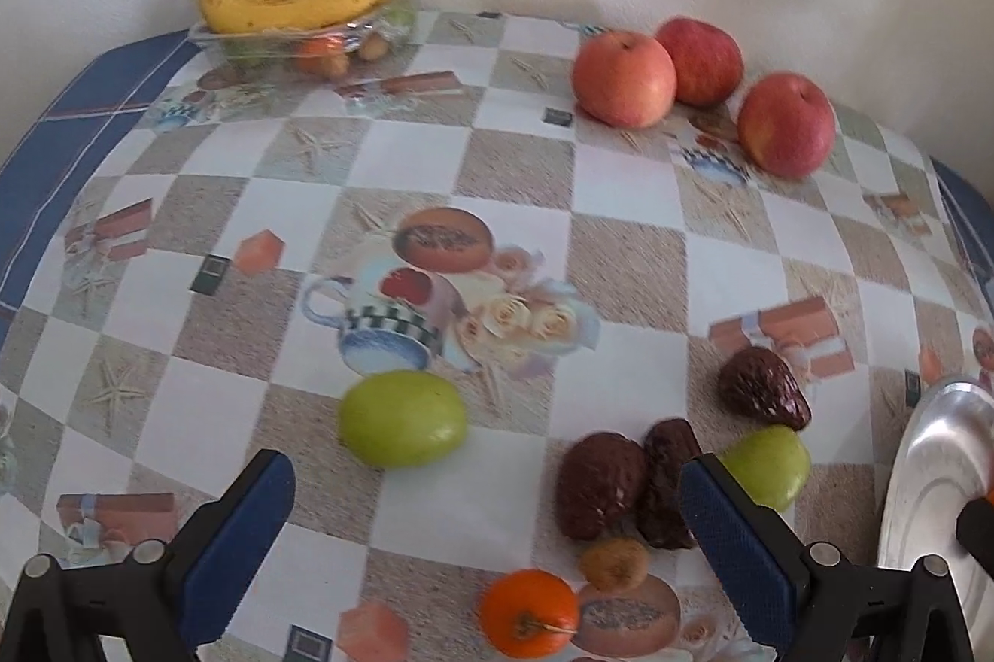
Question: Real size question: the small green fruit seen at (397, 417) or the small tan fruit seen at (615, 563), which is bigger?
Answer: small green fruit

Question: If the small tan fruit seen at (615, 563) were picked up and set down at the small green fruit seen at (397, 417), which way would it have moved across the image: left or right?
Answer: left

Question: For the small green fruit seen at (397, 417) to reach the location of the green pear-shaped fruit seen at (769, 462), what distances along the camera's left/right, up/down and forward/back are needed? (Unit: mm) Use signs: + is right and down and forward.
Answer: (151, 23, -7)

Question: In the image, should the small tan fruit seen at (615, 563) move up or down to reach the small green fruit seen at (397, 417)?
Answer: up

